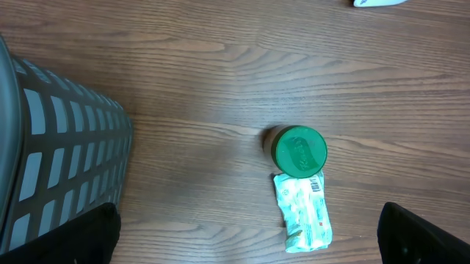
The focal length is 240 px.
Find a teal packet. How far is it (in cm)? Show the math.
Pixel: (299, 191)
Endpoints: (283, 214), (326, 207)
Apparent size = √((326 − 283)² + (214 − 207)²) = 44 px
True size ≈ 6.5 cm
Depth = focal length × true size / apparent size = 240 × 6.5 / 44 = 35.5 cm
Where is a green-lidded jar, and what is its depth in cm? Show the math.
Pixel: (296, 149)
Endpoints: (295, 125), (295, 177)
Apparent size = 177 − 125 = 52 px
True size ≈ 6.3 cm
Depth = focal length × true size / apparent size = 240 × 6.3 / 52 = 29.1 cm
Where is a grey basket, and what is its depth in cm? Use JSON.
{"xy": [66, 131], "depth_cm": 15.7}
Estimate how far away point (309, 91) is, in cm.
37.7
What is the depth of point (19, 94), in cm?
9.3
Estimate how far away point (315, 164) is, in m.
0.29
